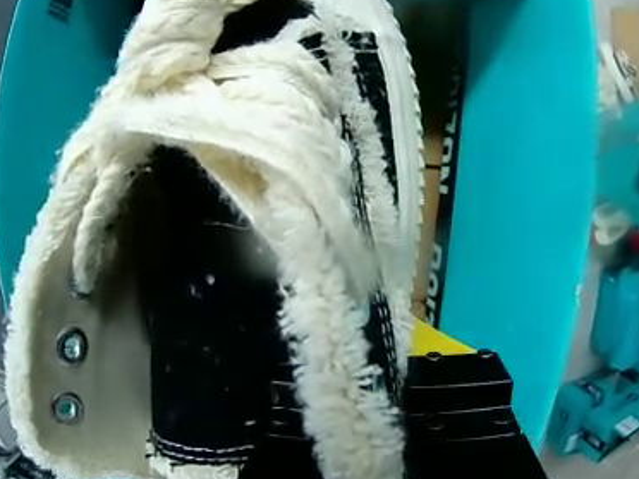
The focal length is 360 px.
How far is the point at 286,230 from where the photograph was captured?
0.063 m

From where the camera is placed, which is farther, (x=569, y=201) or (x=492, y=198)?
(x=492, y=198)

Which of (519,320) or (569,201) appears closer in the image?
(569,201)

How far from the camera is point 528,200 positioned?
0.533ft

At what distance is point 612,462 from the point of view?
1.220m

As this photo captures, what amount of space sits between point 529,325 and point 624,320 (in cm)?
117.7

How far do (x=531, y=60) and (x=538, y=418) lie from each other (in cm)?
19.3

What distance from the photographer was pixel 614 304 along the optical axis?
93.7cm

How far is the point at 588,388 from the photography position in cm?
108.3

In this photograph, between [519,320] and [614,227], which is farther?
[614,227]

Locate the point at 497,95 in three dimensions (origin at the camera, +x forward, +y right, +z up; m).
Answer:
(0.186, 0.104, 0.086)

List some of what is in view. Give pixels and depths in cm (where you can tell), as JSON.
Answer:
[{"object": "shoebox floor", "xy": [505, 126], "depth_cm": 17.9}, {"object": "shoe", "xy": [224, 213]}]

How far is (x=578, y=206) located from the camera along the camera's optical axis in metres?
0.128

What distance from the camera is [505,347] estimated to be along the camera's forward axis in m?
0.180

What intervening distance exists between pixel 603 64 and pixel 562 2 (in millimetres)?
1221

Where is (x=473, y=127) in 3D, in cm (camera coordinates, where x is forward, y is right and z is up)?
(21.3, 9.9, 7.2)

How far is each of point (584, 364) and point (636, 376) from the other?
27.5cm

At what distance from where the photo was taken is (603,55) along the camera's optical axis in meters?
0.847
